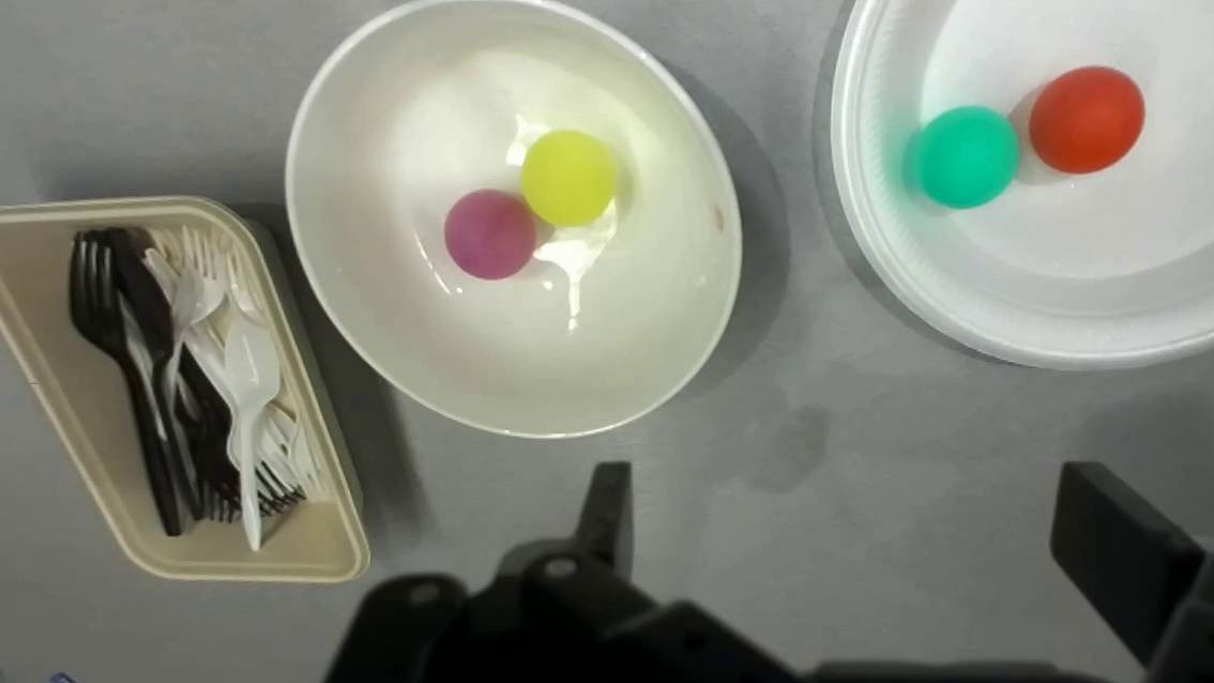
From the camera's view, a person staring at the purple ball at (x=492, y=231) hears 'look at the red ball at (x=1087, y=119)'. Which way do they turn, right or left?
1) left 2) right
2
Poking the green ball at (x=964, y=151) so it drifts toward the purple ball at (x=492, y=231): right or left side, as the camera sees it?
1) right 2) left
1
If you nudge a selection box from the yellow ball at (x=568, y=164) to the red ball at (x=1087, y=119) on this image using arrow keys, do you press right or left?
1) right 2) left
1
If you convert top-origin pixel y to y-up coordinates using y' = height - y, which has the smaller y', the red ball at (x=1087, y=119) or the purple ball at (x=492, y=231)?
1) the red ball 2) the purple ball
2
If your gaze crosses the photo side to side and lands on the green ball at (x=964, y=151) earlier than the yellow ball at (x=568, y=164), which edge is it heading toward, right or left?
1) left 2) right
1
